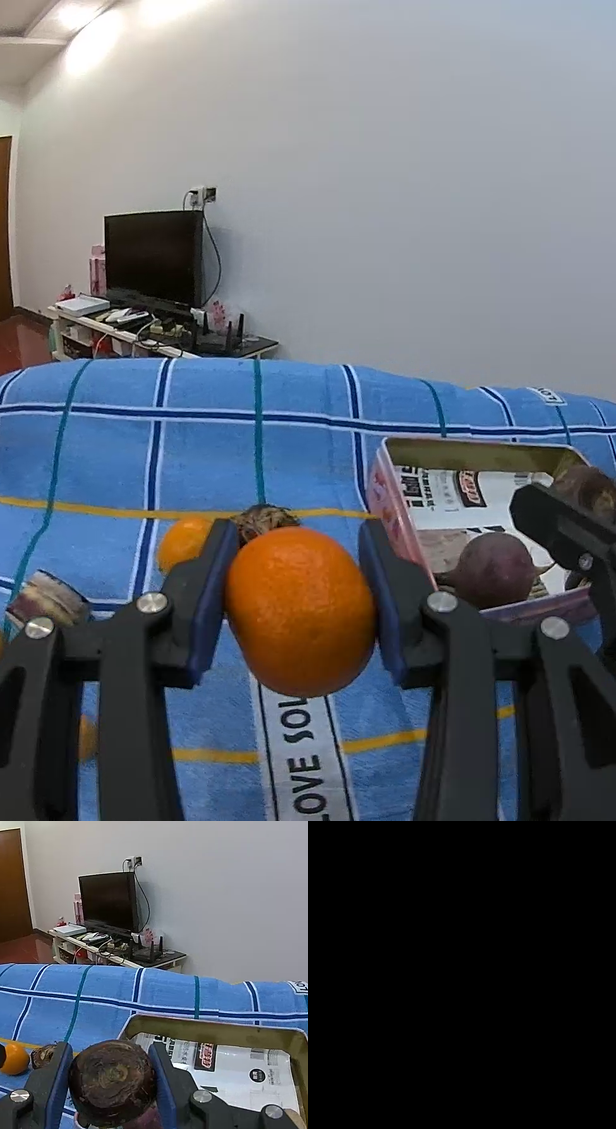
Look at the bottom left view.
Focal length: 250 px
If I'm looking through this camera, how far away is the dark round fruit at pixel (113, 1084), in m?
The dark round fruit at pixel (113, 1084) sits about 0.091 meters away.

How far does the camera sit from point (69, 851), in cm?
Around 242.2 centimeters.

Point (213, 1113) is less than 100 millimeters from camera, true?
yes

